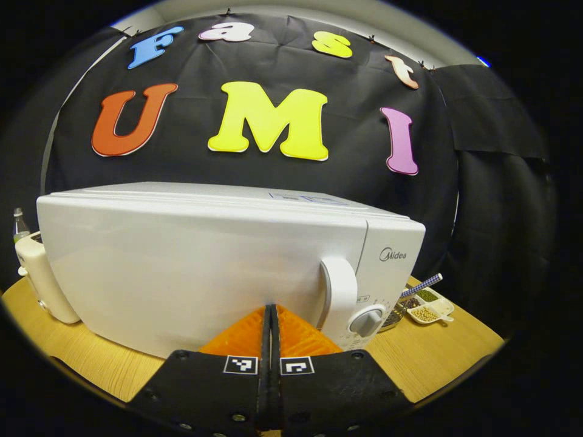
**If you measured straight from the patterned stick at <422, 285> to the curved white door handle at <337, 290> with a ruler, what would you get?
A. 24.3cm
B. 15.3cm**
A

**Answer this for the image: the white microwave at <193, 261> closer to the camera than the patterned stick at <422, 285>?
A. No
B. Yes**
B

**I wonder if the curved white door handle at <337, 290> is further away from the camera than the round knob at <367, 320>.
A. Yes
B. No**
B

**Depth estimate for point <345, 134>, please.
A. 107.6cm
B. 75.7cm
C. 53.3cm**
C

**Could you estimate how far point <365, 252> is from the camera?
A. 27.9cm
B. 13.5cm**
B

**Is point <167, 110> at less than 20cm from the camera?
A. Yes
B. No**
B

